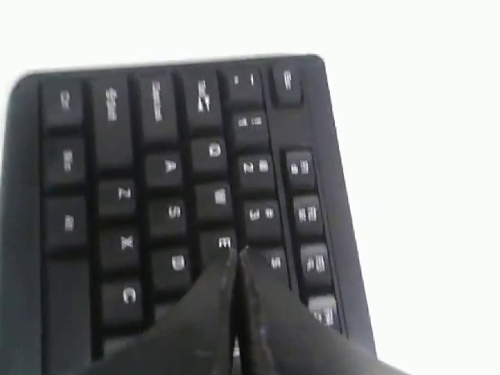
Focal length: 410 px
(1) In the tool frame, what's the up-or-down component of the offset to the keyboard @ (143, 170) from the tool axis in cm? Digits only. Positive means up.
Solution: 2.0
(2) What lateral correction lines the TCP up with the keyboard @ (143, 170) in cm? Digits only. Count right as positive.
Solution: -3.7
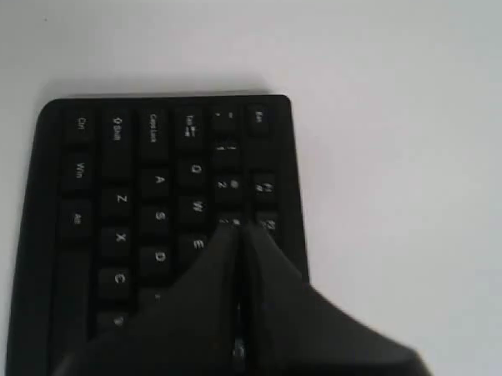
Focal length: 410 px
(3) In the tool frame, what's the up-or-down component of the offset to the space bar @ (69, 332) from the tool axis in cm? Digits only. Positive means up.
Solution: -6.8
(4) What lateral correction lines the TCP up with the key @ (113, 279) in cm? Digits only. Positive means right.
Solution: -5.9
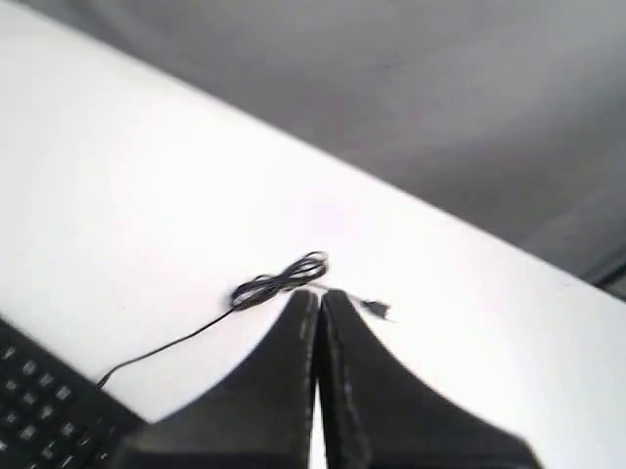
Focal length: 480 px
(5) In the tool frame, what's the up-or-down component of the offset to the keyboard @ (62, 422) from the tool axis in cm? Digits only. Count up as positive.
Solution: -23.0
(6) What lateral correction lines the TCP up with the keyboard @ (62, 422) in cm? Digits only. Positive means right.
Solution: -20.8
